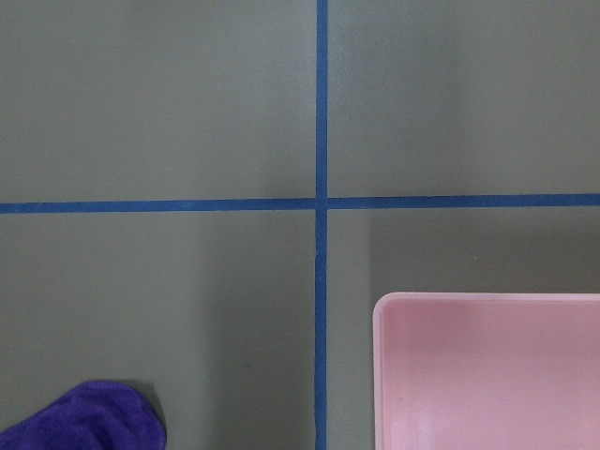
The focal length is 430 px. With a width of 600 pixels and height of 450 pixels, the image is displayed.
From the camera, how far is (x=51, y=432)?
36.8 cm

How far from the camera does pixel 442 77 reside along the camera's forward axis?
1.240 feet

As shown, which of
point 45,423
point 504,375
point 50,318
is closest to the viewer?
point 504,375

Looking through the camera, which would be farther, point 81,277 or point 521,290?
point 81,277

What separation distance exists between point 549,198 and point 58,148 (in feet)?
1.46

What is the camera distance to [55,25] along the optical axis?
0.43m

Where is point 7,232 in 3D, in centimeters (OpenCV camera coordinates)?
(-28.2, 0.8, 41.4)

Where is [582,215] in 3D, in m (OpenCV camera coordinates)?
(0.229, -0.007, 0.351)

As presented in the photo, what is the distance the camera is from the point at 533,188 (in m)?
0.36

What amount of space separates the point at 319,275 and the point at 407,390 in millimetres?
117

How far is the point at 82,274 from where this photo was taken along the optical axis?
1.311 feet

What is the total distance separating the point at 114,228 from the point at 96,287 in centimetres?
5.6

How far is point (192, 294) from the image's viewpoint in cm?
38.5

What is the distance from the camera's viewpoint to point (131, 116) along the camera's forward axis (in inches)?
16.15

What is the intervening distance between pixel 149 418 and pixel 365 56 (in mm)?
369

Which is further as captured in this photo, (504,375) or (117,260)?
(117,260)

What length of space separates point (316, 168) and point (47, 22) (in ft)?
1.03

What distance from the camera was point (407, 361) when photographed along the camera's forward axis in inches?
13.88

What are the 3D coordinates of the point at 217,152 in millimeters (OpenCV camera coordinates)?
(-77, -65, 396)

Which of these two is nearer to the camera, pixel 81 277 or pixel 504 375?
pixel 504 375

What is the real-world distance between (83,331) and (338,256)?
0.24 meters

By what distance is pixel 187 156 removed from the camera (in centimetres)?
39.9

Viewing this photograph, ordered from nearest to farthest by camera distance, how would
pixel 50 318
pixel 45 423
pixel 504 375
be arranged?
pixel 504 375
pixel 45 423
pixel 50 318
